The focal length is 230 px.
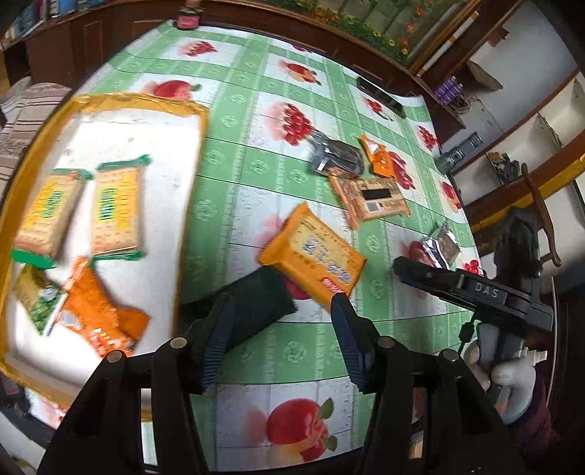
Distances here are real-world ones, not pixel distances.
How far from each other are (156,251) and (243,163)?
13.4cm

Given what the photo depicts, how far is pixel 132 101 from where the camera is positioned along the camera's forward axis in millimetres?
177

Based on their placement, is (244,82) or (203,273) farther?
(244,82)

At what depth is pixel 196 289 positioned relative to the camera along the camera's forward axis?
7.00 inches

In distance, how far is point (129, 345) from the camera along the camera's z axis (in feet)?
0.40

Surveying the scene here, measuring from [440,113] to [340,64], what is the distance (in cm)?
117.8

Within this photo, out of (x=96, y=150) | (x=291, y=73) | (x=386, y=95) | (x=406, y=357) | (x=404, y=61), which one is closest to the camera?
(x=406, y=357)

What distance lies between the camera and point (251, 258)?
20.8 centimetres

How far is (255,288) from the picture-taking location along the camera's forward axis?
0.634 ft

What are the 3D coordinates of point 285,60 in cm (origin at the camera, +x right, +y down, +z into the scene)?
(-1.0, -38.9, 39.5)

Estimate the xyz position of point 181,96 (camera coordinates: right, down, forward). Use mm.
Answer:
(-151, -197, 247)

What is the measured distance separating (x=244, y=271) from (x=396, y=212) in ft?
0.71

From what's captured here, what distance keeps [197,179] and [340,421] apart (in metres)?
0.29

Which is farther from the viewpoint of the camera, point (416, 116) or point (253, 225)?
point (416, 116)

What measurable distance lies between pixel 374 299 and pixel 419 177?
300 millimetres

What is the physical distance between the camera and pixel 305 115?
1.066 ft

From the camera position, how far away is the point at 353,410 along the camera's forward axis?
187 millimetres

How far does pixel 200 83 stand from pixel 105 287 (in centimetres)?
30.4

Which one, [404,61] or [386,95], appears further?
[404,61]

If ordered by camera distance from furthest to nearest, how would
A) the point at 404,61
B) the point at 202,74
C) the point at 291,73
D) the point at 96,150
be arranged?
the point at 404,61, the point at 291,73, the point at 202,74, the point at 96,150

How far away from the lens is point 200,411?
0.14m

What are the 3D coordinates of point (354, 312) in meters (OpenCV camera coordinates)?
(0.028, 0.033, 0.095)

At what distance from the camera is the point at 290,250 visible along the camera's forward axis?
207mm
